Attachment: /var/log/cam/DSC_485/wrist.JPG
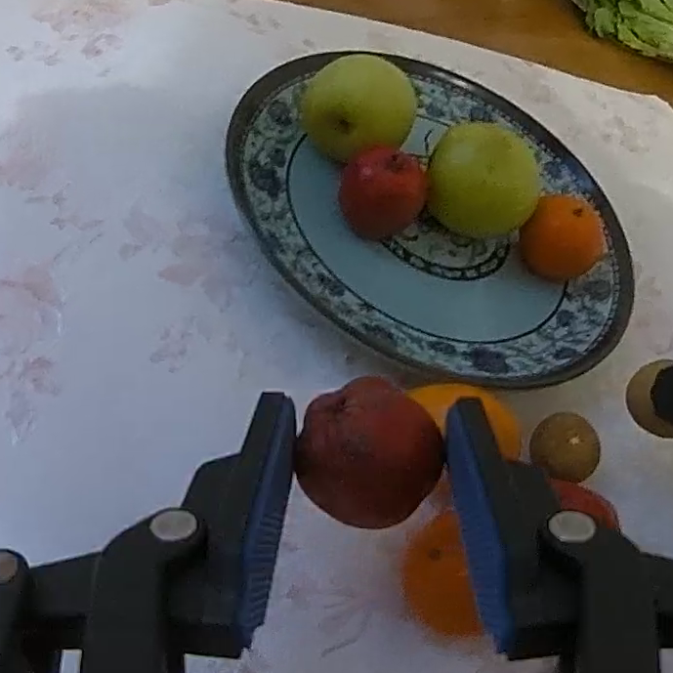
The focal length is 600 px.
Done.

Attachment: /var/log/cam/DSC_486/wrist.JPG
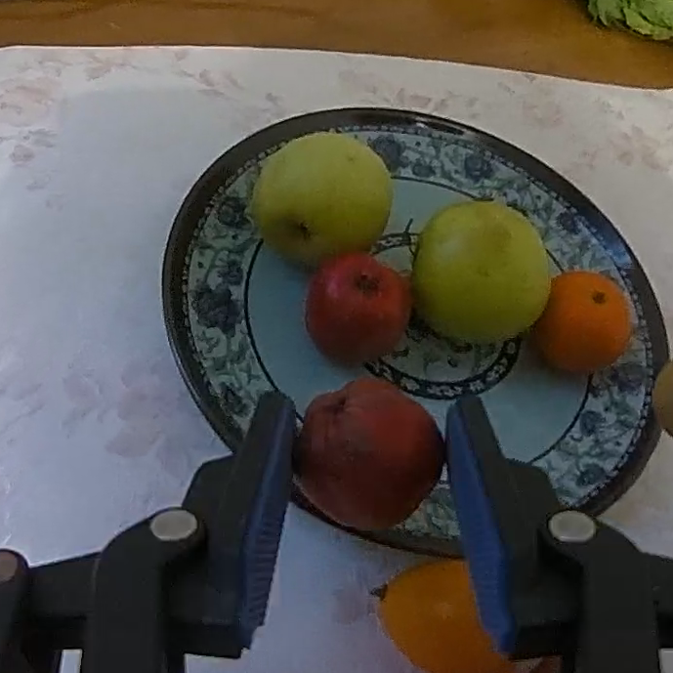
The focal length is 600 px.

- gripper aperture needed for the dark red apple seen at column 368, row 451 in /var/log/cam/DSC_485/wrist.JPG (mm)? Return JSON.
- {"value_mm": 31}
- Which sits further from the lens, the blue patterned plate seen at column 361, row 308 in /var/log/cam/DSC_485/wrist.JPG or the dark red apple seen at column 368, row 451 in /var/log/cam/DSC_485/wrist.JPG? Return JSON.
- {"value": "blue patterned plate"}
